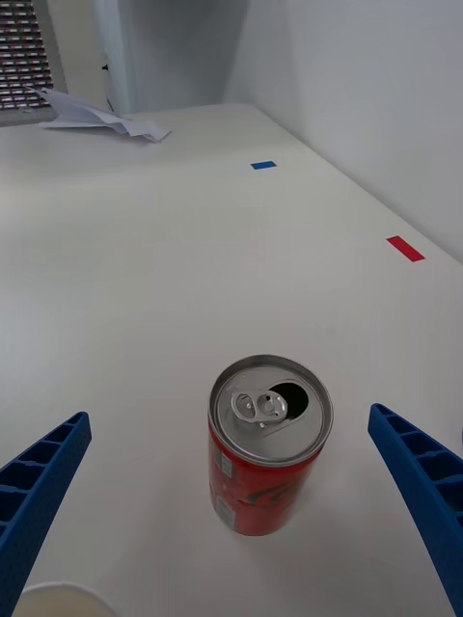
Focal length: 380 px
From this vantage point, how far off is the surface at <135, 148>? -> roughly 57.9 cm
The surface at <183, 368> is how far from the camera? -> roughly 29.5 cm
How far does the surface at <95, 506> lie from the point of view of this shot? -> roughly 22.3 cm
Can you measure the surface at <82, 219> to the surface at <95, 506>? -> roughly 32.4 cm
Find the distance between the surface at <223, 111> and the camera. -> roughly 71.0 cm
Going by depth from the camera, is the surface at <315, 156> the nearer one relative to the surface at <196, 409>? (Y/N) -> N
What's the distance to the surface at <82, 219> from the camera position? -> roughly 43.9 cm
